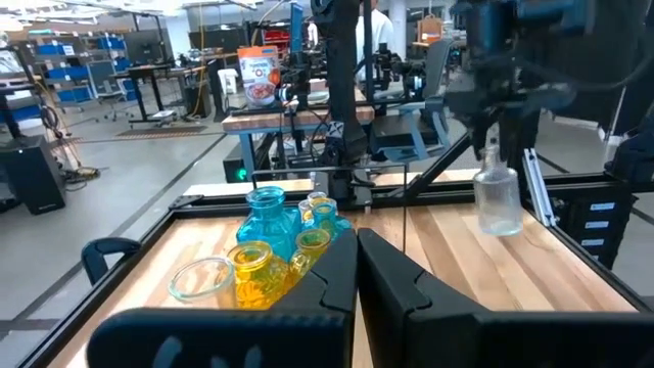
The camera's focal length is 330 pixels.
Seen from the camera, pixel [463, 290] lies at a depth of 462 millimeters.
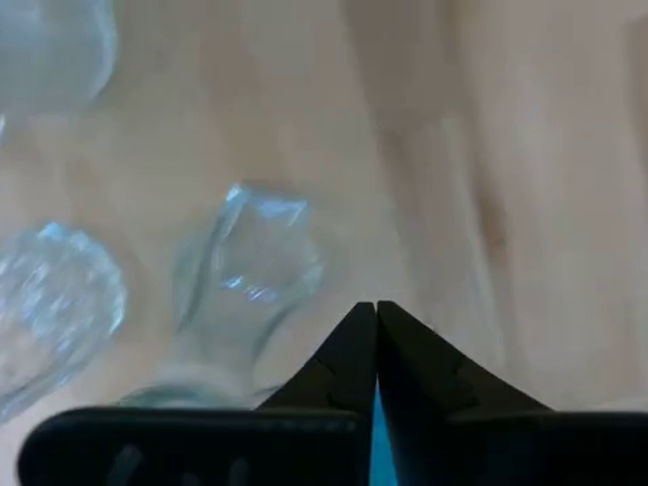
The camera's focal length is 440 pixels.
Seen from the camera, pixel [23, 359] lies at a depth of 241 millimeters.
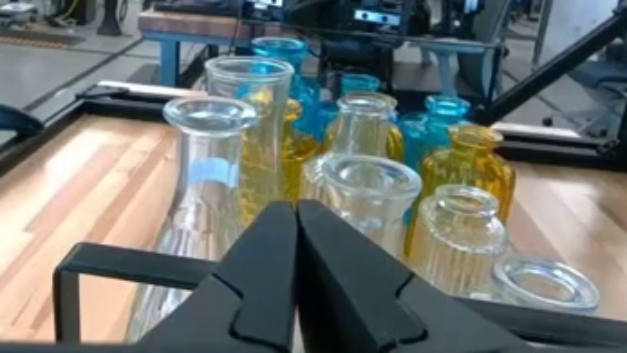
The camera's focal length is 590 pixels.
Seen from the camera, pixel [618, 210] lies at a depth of 680 millimeters.
